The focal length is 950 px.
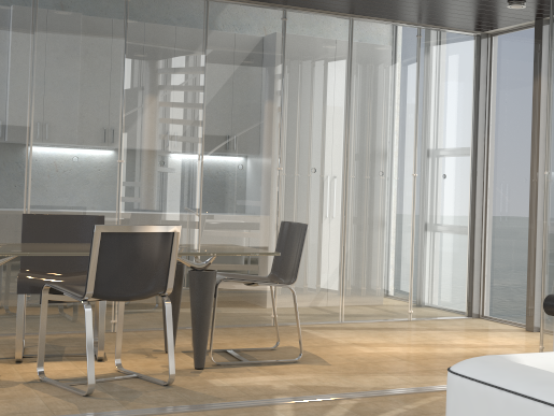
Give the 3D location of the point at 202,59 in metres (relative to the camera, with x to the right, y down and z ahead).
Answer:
(-0.60, -1.21, 7.81)

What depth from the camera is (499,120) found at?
8721 millimetres

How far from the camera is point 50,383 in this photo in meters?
5.57

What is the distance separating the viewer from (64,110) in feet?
24.2

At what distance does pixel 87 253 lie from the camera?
5676 millimetres

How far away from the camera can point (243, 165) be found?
794 cm

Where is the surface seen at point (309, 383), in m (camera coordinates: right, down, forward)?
(0.19, 1.04, 5.70)

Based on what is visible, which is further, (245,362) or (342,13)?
(342,13)

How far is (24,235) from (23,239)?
0.02 m

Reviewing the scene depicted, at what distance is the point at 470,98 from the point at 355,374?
148 inches

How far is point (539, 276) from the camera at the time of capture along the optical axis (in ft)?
26.4

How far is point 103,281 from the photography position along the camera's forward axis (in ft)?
17.4

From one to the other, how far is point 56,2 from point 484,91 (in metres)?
3.94

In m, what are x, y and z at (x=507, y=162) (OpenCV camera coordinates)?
(2.11, -0.41, 8.60)

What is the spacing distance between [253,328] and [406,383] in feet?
7.87

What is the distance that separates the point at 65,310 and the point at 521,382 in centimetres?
567

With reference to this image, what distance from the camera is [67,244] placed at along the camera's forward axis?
6380 mm

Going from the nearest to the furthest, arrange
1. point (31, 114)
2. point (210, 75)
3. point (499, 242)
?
1. point (31, 114)
2. point (210, 75)
3. point (499, 242)

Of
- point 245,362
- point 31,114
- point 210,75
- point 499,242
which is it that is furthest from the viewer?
point 499,242

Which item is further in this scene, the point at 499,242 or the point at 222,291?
the point at 499,242

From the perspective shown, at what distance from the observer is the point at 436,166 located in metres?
8.67

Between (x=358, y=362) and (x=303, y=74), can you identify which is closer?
(x=358, y=362)

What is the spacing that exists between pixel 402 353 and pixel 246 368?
1.29m
